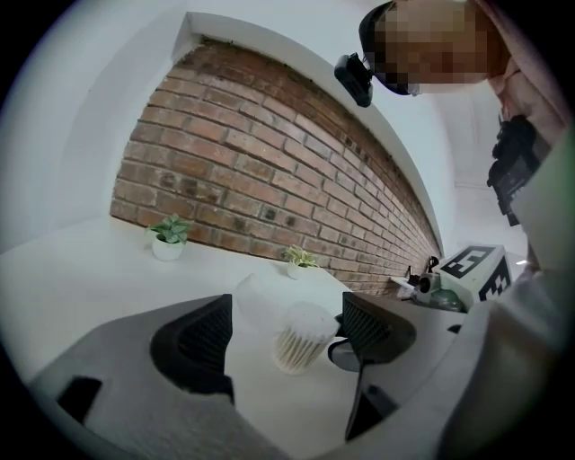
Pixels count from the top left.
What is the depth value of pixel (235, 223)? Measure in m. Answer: 0.39 metres.
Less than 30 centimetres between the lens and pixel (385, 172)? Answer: Nope.
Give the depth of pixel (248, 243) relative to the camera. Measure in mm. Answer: 419 millimetres.
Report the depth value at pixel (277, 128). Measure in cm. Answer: 38 centimetres.
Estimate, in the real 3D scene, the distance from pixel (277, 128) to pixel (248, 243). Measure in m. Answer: 0.38 metres.
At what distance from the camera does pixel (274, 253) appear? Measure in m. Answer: 0.46 metres.
